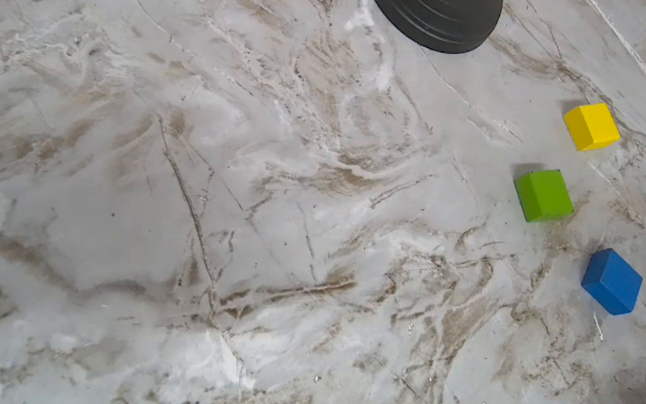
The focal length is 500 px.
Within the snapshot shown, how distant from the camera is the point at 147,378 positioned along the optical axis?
0.23 m

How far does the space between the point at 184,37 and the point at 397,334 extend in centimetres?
20.5

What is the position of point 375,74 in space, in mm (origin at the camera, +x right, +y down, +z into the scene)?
(34, -80, 346)

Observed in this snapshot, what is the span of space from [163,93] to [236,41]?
2.32 inches

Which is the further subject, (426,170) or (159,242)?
(426,170)

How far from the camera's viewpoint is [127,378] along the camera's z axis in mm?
226

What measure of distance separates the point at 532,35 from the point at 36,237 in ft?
1.28

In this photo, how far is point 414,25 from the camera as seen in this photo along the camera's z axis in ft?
1.19

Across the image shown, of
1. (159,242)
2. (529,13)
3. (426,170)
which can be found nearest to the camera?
(159,242)

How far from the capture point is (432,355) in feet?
0.96

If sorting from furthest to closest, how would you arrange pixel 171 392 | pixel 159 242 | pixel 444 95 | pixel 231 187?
pixel 444 95 > pixel 231 187 > pixel 159 242 > pixel 171 392

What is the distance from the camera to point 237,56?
12.07 inches

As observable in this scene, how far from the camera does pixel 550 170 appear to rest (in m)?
0.36

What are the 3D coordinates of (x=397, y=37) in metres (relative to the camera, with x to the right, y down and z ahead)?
(0.052, -0.109, 0.365)

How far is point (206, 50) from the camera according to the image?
11.78 inches

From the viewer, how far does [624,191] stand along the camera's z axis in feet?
1.33

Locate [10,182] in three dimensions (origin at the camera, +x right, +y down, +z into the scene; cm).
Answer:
(-15.2, -0.9, 23.2)

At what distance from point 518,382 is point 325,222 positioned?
14.9cm

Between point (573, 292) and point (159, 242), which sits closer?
point (159, 242)

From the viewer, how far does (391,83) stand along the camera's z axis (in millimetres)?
349

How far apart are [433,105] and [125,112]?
0.21 metres

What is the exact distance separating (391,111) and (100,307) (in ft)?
0.70

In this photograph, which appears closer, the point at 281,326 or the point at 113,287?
the point at 113,287
